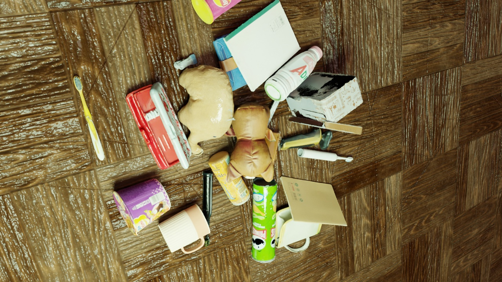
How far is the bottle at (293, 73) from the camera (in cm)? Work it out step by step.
Opposite edges: (268, 96), (319, 47)
Physical size parallel to the image plane ≈ 18.9 cm
Size in pixels = sqrt((319 - 268)^2 + (96 - 47)^2) = 71 px
Focal length ≈ 360 px
Depth = focal length * physical size / size in pixels = 360 * 18.9 / 71 = 95.8 cm
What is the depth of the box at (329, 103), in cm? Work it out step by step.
Opposite edges: (286, 100), (363, 100)
Physical size parallel to the image plane ≈ 20.9 cm
Size in pixels = 363 - 286 = 77 px
Depth = focal length * physical size / size in pixels = 360 * 20.9 / 77 = 97.7 cm
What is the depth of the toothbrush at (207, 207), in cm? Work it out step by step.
Opposite edges: (208, 169), (207, 245)
Physical size parallel to the image plane ≈ 20.3 cm
Size in pixels = sqrt((208 - 207)^2 + (245 - 169)^2) = 76 px
Depth = focal length * physical size / size in pixels = 360 * 20.3 / 76 = 96.2 cm
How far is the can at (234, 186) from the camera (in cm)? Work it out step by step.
Opposite edges: (215, 153), (243, 203)
Physical size parallel to the image plane ≈ 15.1 cm
Size in pixels = sqrt((243 - 215)^2 + (203 - 153)^2) = 57 px
Depth = focal length * physical size / size in pixels = 360 * 15.1 / 57 = 95.4 cm
